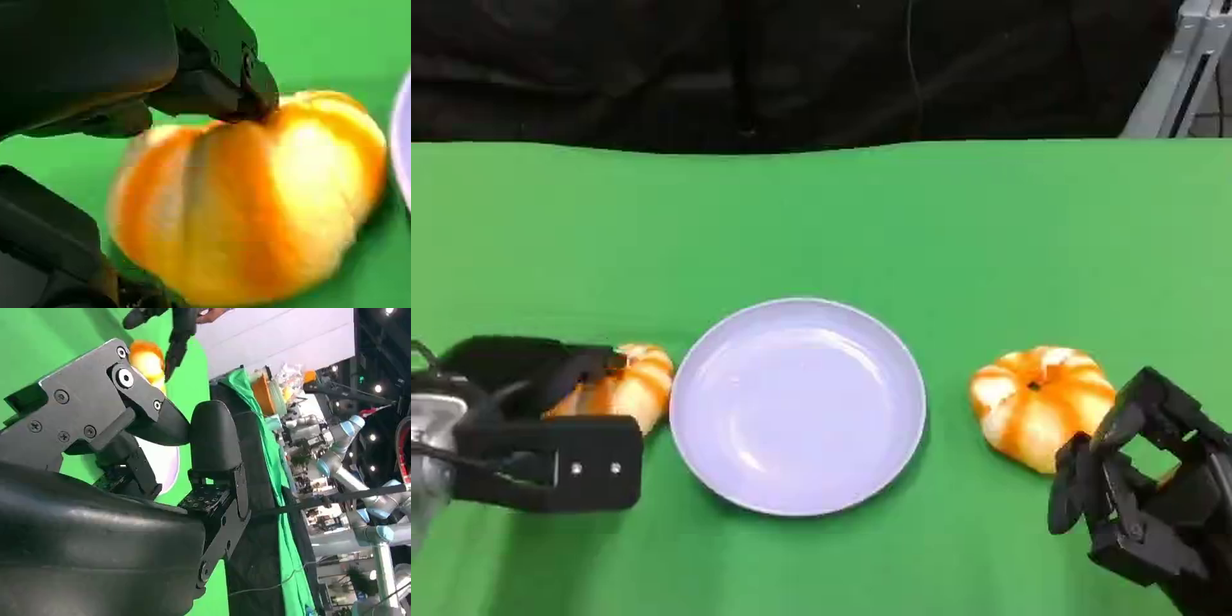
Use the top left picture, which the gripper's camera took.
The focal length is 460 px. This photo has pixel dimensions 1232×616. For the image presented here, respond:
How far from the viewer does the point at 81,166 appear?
0.816 feet

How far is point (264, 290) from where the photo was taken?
14.4cm

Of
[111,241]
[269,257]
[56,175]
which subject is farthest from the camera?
[56,175]

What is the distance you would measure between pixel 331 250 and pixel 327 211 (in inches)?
0.49

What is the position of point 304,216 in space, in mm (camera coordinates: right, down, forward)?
(30, 19, 142)

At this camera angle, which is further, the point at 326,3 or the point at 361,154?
the point at 326,3

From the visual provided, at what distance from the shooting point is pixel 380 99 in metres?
0.221

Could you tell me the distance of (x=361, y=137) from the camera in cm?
15.9

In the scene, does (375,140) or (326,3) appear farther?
(326,3)

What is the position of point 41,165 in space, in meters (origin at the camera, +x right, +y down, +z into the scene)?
(-0.093, 0.006, 0.258)

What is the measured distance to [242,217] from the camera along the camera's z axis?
142 millimetres

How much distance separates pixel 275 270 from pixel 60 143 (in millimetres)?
172

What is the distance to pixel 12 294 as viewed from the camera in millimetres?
76

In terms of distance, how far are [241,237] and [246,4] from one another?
0.232m

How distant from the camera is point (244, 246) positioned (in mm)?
142

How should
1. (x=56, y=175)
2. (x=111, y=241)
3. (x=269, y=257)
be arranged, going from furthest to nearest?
1. (x=56, y=175)
2. (x=111, y=241)
3. (x=269, y=257)

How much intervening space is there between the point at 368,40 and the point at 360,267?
148mm

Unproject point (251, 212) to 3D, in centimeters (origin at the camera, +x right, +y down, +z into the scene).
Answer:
(1.4, 1.8, 14.1)

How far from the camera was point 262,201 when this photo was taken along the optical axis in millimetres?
141

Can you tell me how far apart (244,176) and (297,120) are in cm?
2.7

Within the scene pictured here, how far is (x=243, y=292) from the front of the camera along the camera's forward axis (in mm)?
146

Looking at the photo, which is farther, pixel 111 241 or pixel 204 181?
pixel 111 241

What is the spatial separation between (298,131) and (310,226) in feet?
0.102
